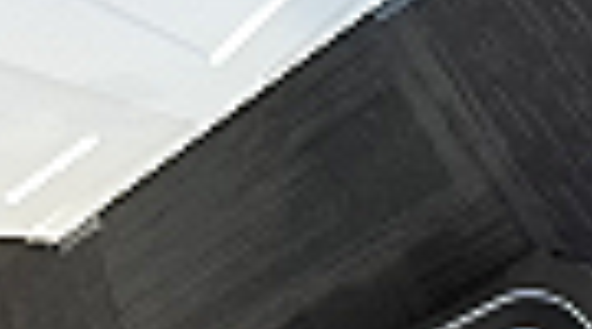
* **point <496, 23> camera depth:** 0.743 meters.
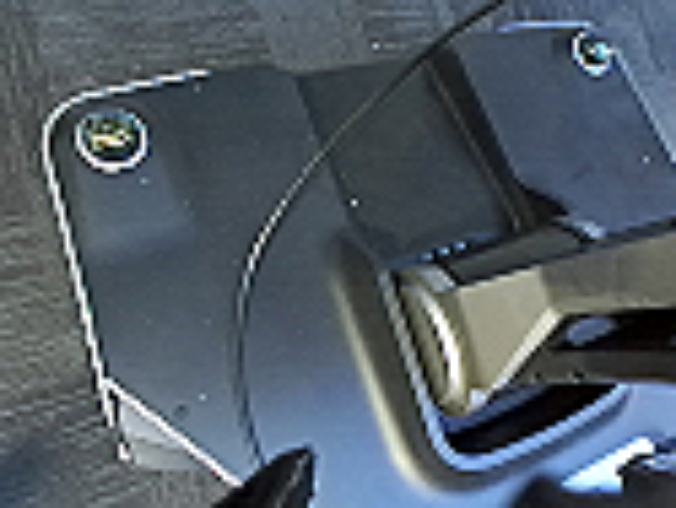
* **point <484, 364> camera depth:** 0.315 meters.
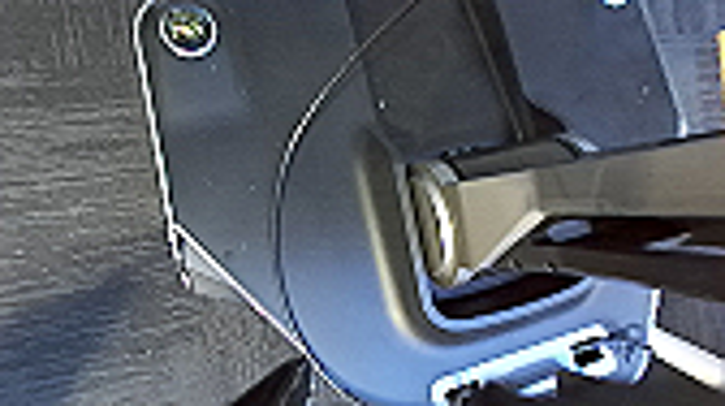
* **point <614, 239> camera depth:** 0.245 meters.
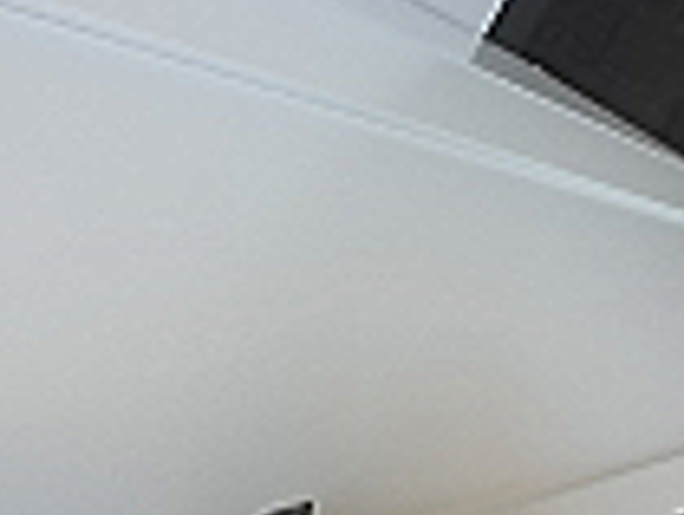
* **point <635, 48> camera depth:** 0.899 meters.
